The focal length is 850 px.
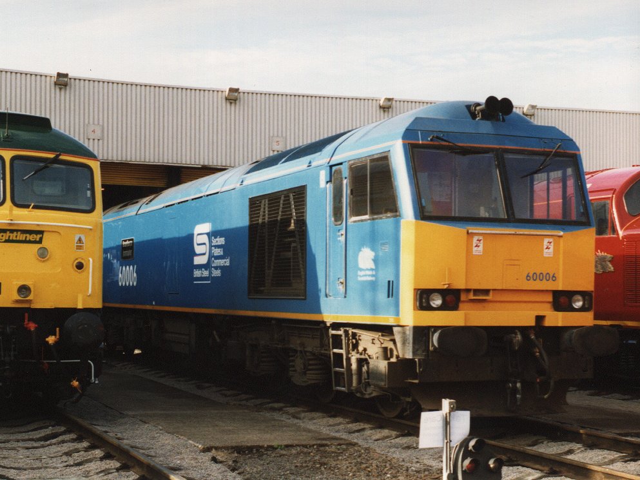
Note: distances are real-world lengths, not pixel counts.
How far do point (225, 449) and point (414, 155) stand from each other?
3.38 metres

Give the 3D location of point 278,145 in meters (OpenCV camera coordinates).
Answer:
(-1.16, -2.67, 23.90)

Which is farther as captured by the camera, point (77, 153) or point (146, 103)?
point (146, 103)

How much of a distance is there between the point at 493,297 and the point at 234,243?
4707 mm

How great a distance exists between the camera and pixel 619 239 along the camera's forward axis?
39.9 feet

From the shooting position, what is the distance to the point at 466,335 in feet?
26.6

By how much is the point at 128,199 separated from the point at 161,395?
17489 millimetres

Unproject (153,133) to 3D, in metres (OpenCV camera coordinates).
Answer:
(-4.57, -2.91, 23.26)

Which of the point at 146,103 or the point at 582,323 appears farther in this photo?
the point at 146,103

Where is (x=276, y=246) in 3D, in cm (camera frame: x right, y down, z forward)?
(-56, 8, 1094)

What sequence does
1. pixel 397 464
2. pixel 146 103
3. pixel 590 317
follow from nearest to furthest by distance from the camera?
pixel 397 464 → pixel 590 317 → pixel 146 103

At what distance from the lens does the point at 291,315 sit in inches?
409

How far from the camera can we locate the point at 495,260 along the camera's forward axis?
845 centimetres

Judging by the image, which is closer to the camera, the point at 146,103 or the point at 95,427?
the point at 95,427

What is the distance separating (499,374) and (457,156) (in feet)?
7.34

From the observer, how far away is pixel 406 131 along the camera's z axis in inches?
335

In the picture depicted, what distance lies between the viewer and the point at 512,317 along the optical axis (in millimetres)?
8465

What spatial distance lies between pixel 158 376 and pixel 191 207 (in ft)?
11.0

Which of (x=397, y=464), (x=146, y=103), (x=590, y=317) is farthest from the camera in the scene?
(x=146, y=103)

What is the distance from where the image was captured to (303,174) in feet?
33.8

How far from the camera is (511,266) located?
8.50 meters

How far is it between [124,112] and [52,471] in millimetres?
16927

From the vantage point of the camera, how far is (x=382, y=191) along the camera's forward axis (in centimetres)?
870
